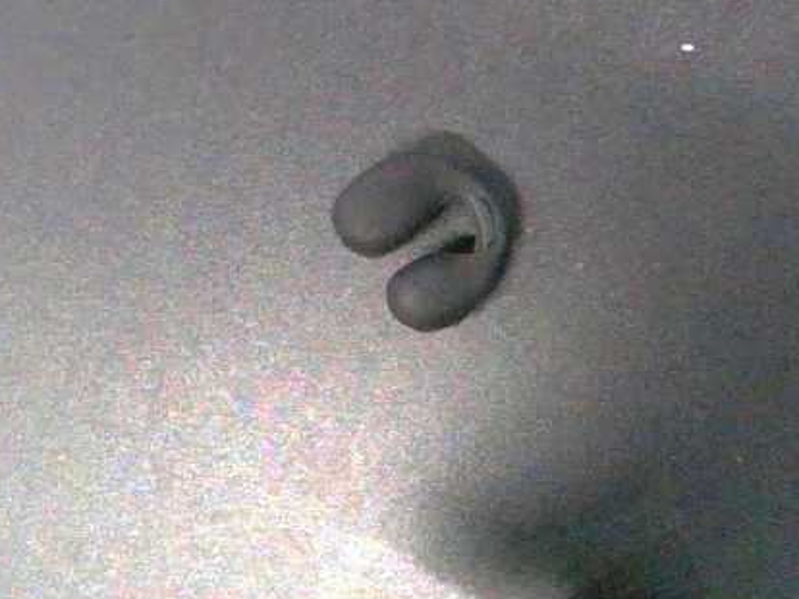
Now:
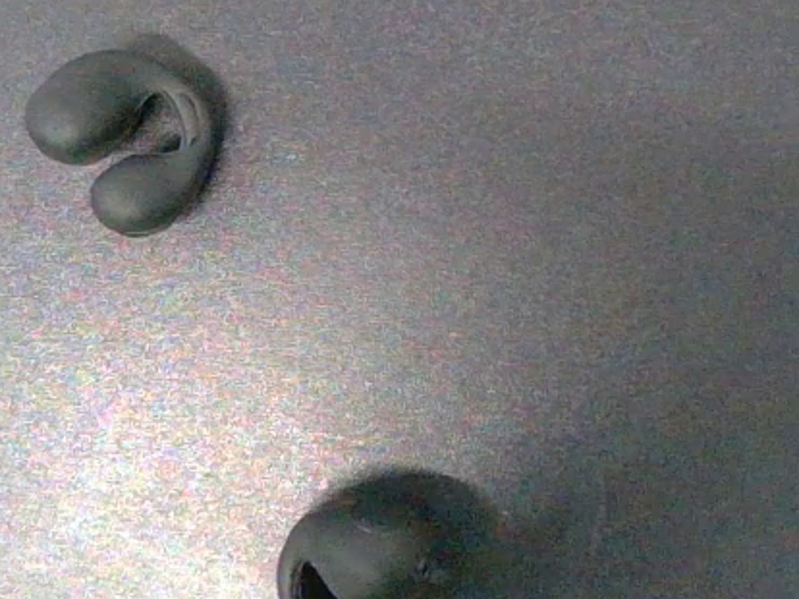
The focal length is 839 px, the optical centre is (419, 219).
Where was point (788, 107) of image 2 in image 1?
out of view
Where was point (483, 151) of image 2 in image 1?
[782, 279]
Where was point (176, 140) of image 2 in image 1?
[471, 239]
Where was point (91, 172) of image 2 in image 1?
[377, 260]
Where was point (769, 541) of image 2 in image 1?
out of view
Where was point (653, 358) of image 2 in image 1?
out of view
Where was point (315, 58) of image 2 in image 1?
[610, 170]
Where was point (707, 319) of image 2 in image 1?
out of view
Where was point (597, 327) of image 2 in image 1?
out of view
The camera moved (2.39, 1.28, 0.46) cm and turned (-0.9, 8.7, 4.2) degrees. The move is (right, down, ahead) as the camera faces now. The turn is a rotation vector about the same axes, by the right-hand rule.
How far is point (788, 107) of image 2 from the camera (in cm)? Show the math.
Same point in image 1: out of view, so can't triangulate
Estimated depth ≈ 11.1 cm
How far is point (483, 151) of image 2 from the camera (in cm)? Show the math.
Same point in image 1: (782, 279)
Lens distortion: small
Corrected for the turn = (782, 279) rotated by (0.9, -8.7, -4.2) degrees = (642, 242)
Parallax in x = 642 - 483 = 159 px
Pixels from centre = 642 - 419 = 223 px
Depth = (focal length × move right - pixels from centre × move ahead) / parallax = (839 × 2.39 - 223 × 0.46) / 159 = (2005.21 - 102.58) / 159 = 1902.63 / 159 = 12.0 cm
